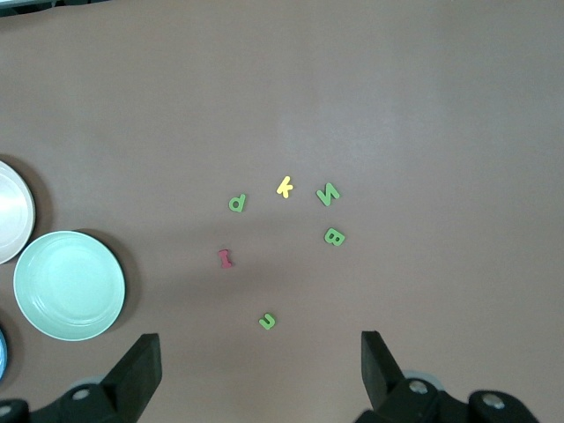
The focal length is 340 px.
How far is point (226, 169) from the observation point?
0.59 m

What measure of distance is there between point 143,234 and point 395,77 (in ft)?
1.67

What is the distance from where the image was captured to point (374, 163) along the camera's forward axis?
22.72 inches

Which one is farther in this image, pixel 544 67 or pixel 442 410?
pixel 544 67

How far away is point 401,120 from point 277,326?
1.371 feet

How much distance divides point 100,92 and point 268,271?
42.5 cm

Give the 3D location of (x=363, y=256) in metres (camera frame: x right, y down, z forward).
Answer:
(0.139, 0.076, 0.594)

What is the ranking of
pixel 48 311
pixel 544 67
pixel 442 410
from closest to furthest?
pixel 442 410 → pixel 544 67 → pixel 48 311

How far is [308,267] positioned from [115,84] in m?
0.46

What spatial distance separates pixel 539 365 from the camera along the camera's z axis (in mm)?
602

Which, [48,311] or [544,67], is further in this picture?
[48,311]

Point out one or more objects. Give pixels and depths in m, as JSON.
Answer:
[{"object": "mint green plate", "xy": [69, 285], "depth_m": 0.616}]

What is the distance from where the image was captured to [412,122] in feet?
1.86

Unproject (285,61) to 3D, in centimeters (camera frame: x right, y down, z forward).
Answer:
(0.3, -25.2, 56.5)

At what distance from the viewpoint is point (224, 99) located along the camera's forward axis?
0.57 m

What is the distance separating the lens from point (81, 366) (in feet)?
2.08

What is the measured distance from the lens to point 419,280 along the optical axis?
595 millimetres

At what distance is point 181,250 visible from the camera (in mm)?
604
